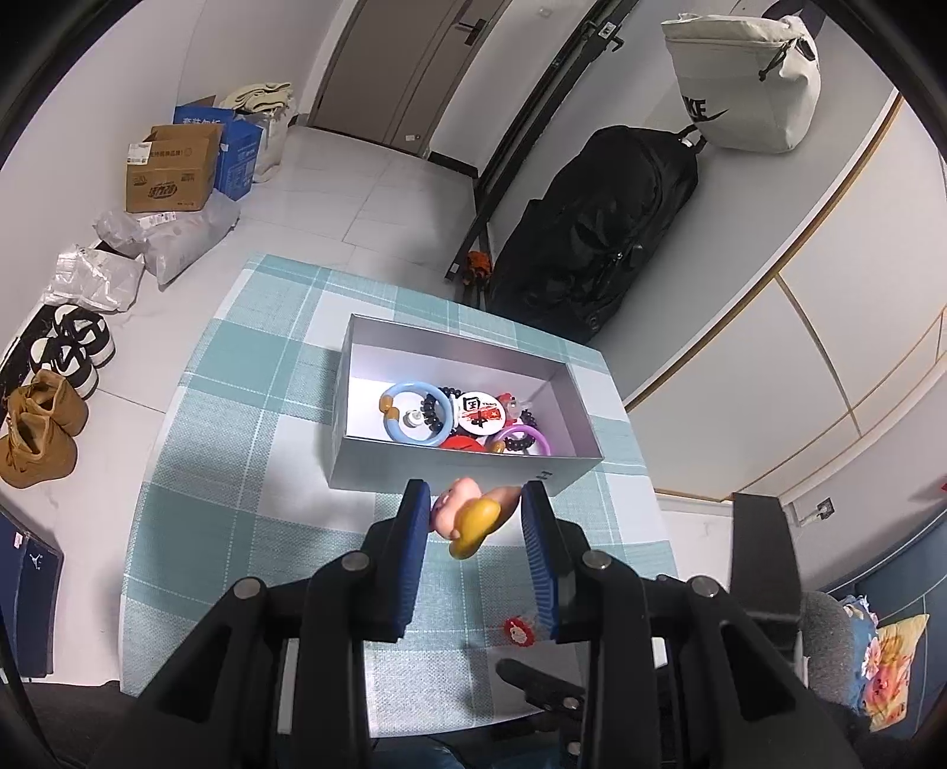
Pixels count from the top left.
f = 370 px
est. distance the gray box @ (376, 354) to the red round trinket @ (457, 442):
8.8 cm.
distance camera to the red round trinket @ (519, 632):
19.2 cm.
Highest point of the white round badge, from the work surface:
1.6 cm.
